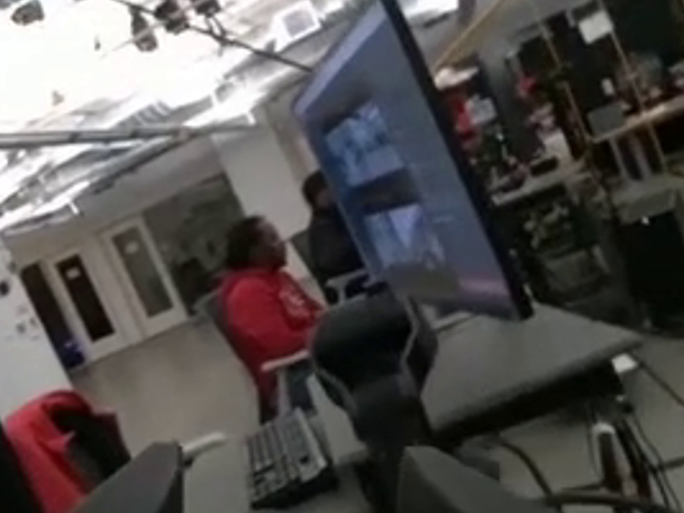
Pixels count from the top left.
The distance between the lens and the surface at (139, 175) is 17.4 feet.
Looking through the camera, the surface at (618, 34) is about 17.6 feet away.
Ranking the surface at (16, 483) and the surface at (126, 91) by depth, the farther comes out as the surface at (126, 91).
The surface at (201, 475) lies at roughly 5.4 feet from the camera.
From the look of it, the surface at (49, 109) is 15.9 feet from the camera.
Measured in 3D, the distance from the surface at (634, 150) to the surface at (16, 483) is 17.2 feet.
In camera coordinates, the surface at (634, 150) has a depth of 18.0 feet.
